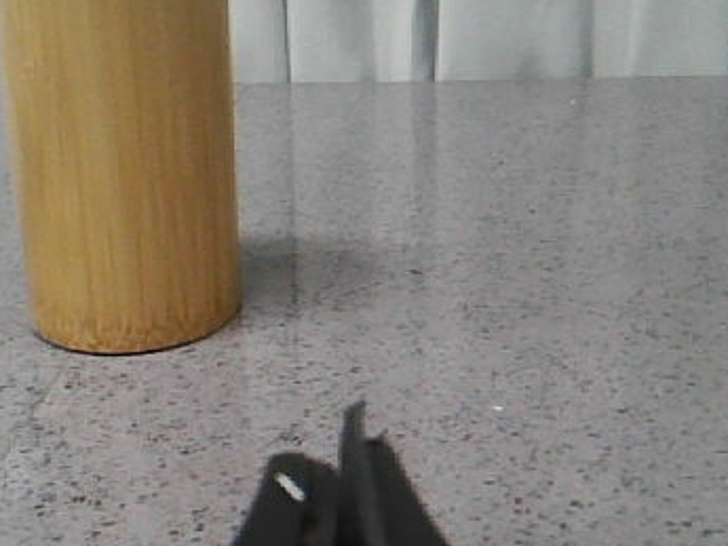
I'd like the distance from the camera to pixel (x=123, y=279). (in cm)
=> About 36 cm.
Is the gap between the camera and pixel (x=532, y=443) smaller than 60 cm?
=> Yes.
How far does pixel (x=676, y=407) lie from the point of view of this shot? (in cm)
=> About 33 cm.
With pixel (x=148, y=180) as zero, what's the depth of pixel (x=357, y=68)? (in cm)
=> About 42 cm.
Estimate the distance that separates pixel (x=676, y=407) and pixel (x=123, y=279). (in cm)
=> About 19 cm.
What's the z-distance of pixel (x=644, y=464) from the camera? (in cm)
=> About 30 cm.
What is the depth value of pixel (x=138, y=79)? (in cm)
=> About 33 cm.
